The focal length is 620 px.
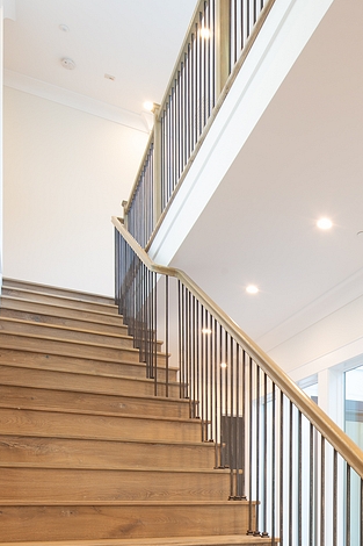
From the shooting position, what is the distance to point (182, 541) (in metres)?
2.44

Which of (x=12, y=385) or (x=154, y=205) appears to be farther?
(x=154, y=205)

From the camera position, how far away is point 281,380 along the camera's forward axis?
2.55m

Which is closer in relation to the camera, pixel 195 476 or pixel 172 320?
pixel 195 476

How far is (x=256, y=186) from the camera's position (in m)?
3.57

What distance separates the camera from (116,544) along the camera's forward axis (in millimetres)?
2288

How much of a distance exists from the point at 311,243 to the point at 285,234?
0.76ft

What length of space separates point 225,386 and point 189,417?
1.45 ft

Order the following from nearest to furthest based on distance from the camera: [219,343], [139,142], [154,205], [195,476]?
[195,476] < [219,343] < [154,205] < [139,142]

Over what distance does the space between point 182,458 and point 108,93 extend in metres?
5.35

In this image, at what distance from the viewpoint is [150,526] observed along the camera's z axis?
260cm

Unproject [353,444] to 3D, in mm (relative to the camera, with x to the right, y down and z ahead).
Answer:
(600, 598, 2068)

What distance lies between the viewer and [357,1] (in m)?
2.27

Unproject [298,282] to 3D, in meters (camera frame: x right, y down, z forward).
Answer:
(0.95, 0.09, 4.96)

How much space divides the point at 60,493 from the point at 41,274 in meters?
4.46

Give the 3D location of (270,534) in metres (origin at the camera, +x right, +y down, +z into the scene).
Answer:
(0.42, 1.23, 2.75)

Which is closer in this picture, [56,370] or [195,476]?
[195,476]

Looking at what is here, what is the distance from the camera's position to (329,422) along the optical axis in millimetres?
2208

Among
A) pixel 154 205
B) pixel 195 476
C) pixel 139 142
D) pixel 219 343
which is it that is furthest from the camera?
pixel 139 142

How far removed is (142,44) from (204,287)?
2.93 meters

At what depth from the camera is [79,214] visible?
7.30 m

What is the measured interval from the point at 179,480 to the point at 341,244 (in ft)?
6.84

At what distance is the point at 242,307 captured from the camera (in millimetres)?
5628
